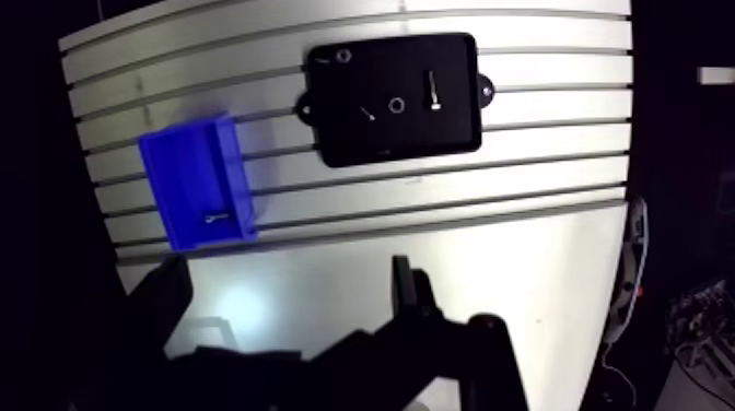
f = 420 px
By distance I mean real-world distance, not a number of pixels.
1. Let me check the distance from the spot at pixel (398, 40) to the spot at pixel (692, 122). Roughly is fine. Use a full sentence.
The 3D distance between the spot at pixel (398, 40) and the spot at pixel (692, 122) comes to 178 cm.
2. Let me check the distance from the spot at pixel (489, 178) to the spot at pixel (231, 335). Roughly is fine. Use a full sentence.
The 3D distance between the spot at pixel (489, 178) and the spot at pixel (231, 335) comes to 45 cm.
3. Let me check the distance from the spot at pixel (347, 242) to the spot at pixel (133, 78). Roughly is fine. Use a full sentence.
The 3D distance between the spot at pixel (347, 242) and the spot at pixel (133, 78) comes to 36 cm.
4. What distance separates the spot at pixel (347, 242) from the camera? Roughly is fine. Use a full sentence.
Relative to the camera, the spot at pixel (347, 242) sits at a depth of 56 cm.
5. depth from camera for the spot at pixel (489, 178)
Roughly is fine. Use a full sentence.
Relative to the camera, the spot at pixel (489, 178) sits at a depth of 54 cm.
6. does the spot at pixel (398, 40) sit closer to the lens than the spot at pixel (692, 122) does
Yes
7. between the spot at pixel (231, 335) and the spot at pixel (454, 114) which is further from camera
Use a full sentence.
Measured from the camera, the farther of the spot at pixel (231, 335) and the spot at pixel (454, 114) is the spot at pixel (231, 335).
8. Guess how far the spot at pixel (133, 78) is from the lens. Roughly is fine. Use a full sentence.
The distance from the camera to the spot at pixel (133, 78) is 47 cm.
